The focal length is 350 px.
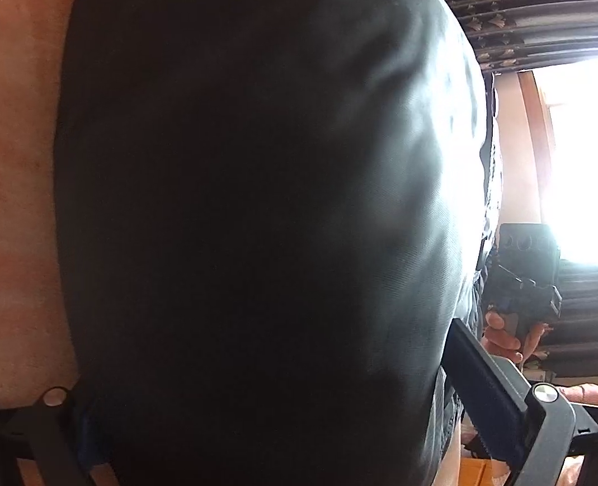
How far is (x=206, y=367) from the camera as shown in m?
0.068

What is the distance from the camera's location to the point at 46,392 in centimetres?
6.3

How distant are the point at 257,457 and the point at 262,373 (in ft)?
0.080

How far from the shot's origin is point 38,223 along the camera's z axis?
0.065 m

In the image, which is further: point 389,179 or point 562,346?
point 562,346

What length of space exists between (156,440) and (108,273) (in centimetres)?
4.2

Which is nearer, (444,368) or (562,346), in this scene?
(444,368)

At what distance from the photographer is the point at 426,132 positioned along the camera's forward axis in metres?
0.089

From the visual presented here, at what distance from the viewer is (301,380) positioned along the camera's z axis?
2.86 inches

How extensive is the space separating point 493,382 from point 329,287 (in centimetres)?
5.4

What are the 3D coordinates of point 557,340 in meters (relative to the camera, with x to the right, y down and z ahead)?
(2.249, 0.895, 2.294)

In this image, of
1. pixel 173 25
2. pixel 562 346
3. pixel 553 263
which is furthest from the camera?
pixel 562 346

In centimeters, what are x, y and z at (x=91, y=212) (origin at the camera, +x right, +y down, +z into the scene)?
(-4.5, -0.6, 6.5)

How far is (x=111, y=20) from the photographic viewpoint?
0.061 metres

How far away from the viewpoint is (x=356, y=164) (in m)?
0.073

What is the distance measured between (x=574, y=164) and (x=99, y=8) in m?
2.854

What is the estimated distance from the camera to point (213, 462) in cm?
7.0

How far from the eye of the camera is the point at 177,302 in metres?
0.066

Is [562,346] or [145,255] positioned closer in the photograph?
[145,255]

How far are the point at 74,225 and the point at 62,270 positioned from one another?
12mm

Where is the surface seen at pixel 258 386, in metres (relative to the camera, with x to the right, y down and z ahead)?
(-0.009, 0.031, 0.070)

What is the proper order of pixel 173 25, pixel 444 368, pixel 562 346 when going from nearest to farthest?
pixel 173 25 < pixel 444 368 < pixel 562 346

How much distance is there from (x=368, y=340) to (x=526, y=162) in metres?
2.666
